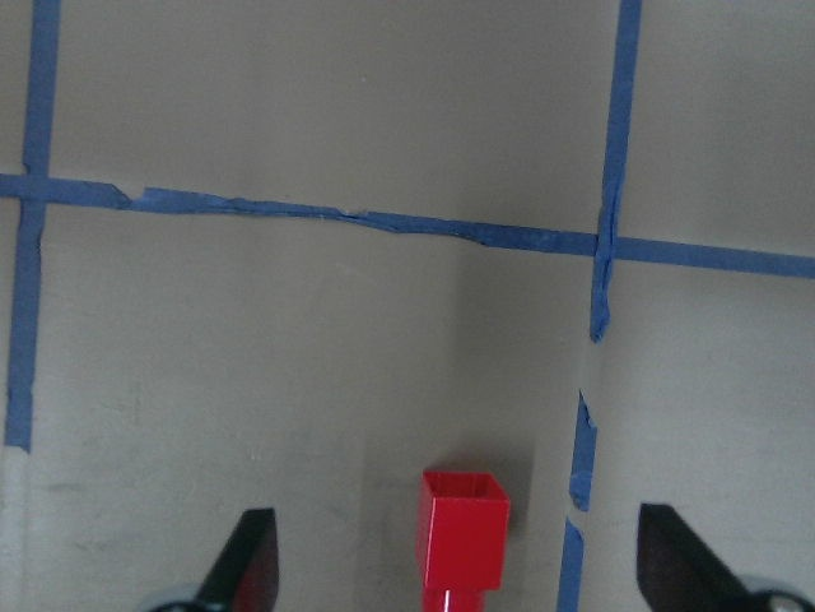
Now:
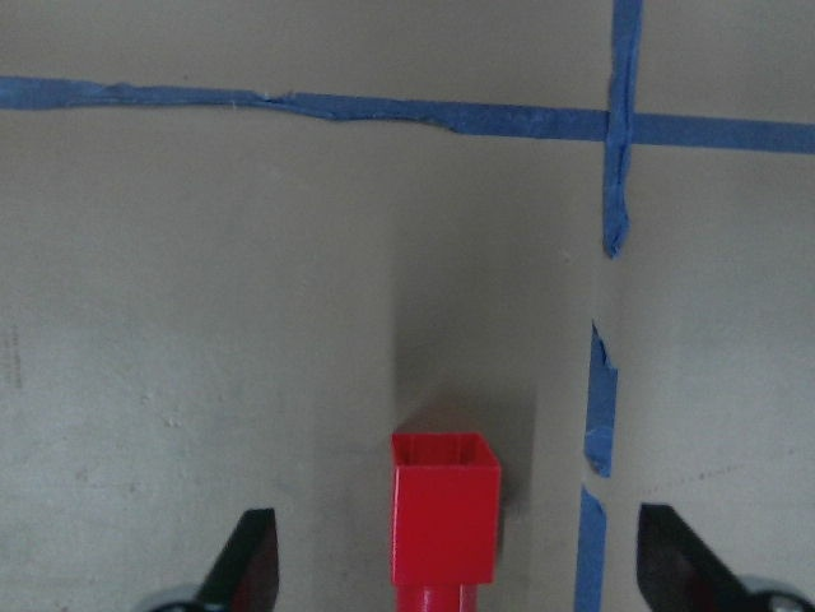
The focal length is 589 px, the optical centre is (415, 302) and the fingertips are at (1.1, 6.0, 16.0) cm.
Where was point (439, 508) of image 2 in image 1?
[462, 531]
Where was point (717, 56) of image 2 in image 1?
[679, 197]
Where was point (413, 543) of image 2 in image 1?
[442, 557]
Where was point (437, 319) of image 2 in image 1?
[463, 384]
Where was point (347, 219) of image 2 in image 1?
[399, 306]
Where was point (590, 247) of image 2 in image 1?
[579, 334]
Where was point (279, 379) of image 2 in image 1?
[339, 425]
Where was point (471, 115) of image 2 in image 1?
[497, 233]
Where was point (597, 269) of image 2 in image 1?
[585, 351]
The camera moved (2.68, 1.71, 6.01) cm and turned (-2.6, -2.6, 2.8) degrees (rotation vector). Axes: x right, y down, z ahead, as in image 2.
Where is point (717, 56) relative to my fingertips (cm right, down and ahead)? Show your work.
Same point in image 1: (679, 197)
Lens distortion: small
With the camera's turn undone = (679, 197) rotated by (2.6, 2.6, -2.8) degrees = (708, 153)
Shift in y = 153 - 56 = 97 px
Pixels from centre = 153 - 302 = -149 px
Depth = (focal length * move down - pixels from centre * move ahead) / shift = (589 * 1.71 - (-149) * 6.01) / 97 = (1007.19 - (-895.49)) / 97 = 1902.68 / 97 = 19.6 cm
Right of the camera = (x - centre x) * depth / focal length = (717 - 415) * 19.6 / 589 = 10.0 cm
Down from the camera = (y - centre y) * depth / focal length = (56 - 302) * 19.6 / 589 = -8.2 cm
Offset = (right, down, depth) - fingertips = (10.0, -8.2, 19.6) - (1.1, 6.0, 16.0) = (8.9, -14.2, 3.6) cm
Between the fingers? no
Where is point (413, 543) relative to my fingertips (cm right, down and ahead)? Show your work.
Same point in image 1: (442, 557)
Lens distortion: small
With the camera's turn undone = (442, 557) rotated by (2.6, 2.6, -2.8) degrees = (480, 524)
Shift in x = 480 - 413 = 67 px
Pixels from centre = 480 - 415 = 65 px
Depth = (focal length * move right - pixels from centre * move ahead) / shift = (589 * 2.68 - 65 * 6.01) / 67 = (1578.52 - 390.65) / 67 = 1187.87 / 67 = 17.7 cm
Right of the camera = (x - centre x) * depth / focal length = (413 - 415) * 17.7 / 589 = -0.1 cm
Down from the camera = (y - centre y) * depth / focal length = (543 - 302) * 17.7 / 589 = 7.2 cm
Offset = (right, down, depth) - fingertips = (-0.1, 7.2, 17.7) - (1.1, 6.0, 16.0) = (-1.2, 1.2, 1.7) cm
Between the fingers? no
